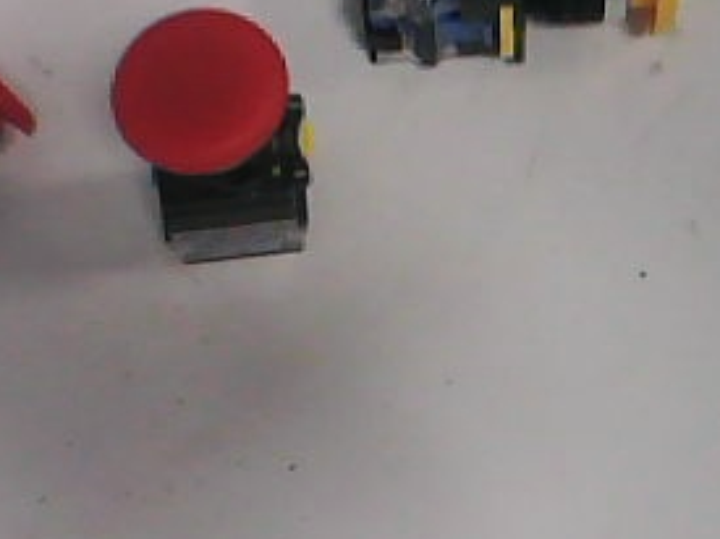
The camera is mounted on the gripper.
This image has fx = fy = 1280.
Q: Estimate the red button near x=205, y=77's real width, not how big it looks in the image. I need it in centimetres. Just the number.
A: 3.7
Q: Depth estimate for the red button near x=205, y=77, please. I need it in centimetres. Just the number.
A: 27.4
